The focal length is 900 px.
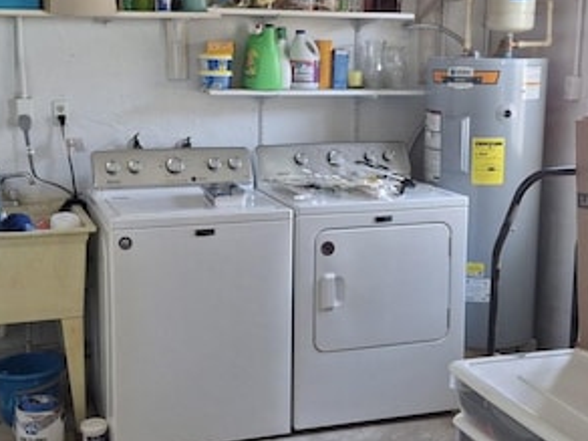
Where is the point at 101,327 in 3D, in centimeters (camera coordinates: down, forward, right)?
(40, 340, -72)

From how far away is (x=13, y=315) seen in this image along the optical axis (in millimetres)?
3328

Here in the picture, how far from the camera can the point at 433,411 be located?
365 cm

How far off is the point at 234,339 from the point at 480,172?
4.25 feet

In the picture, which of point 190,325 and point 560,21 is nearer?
point 190,325

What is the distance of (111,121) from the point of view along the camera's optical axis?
3.79 metres

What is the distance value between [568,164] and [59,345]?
2.31m

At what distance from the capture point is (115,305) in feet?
10.3

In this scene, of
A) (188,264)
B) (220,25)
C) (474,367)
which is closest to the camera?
(474,367)

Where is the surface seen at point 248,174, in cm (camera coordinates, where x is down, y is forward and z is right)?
(-19, 377, -19)

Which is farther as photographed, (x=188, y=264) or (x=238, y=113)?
(x=238, y=113)

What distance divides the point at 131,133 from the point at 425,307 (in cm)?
142

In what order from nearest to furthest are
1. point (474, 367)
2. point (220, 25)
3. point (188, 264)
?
1. point (474, 367)
2. point (188, 264)
3. point (220, 25)

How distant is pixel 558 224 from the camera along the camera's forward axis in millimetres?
3948

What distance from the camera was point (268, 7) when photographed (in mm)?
3735

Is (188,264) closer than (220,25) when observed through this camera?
Yes

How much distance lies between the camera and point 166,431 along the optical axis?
3291 millimetres

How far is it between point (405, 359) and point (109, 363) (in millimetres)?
1139

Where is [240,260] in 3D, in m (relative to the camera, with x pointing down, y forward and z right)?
(0.14, 3.26, -0.19)

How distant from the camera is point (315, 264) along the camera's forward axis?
3356mm

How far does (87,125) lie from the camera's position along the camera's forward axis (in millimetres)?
3760

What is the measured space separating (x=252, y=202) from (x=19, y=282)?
896mm

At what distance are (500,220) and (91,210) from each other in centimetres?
170
